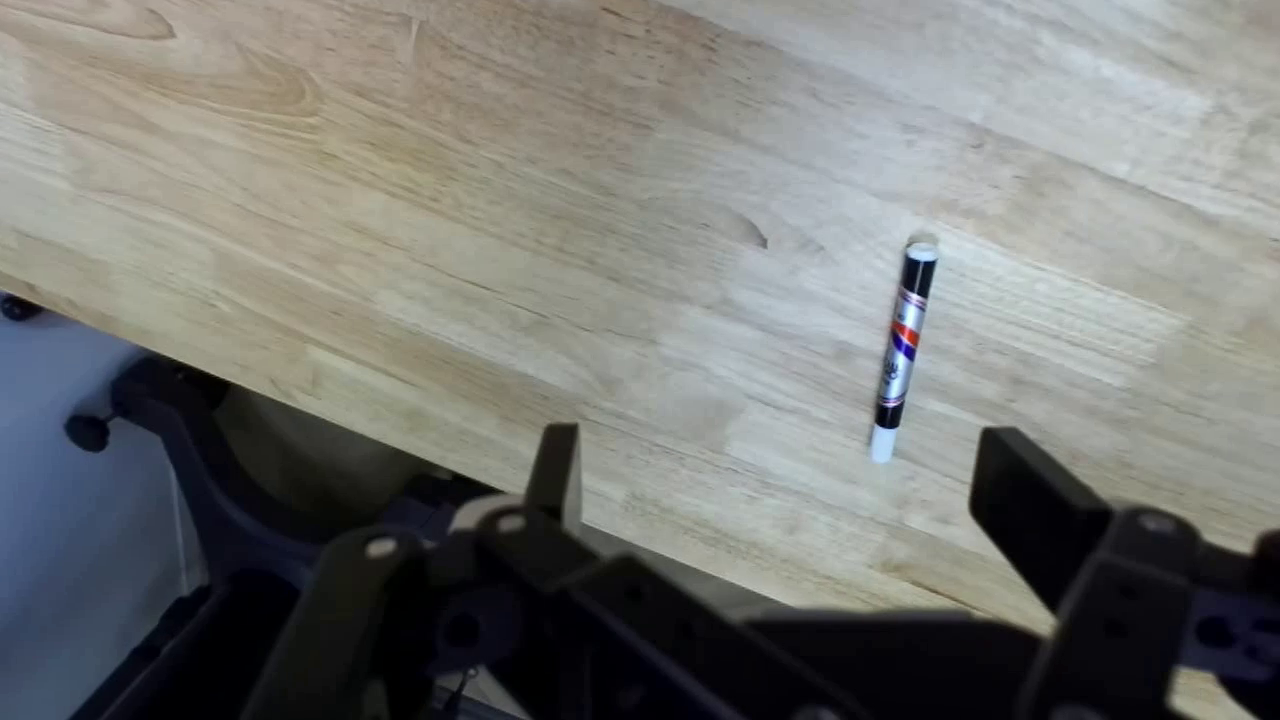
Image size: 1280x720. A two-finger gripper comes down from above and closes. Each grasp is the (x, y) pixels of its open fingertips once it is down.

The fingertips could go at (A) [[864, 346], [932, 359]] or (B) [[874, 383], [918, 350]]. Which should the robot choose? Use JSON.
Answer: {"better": "A", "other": "too_narrow"}

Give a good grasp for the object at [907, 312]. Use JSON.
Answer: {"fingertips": [[864, 352], [930, 360]]}

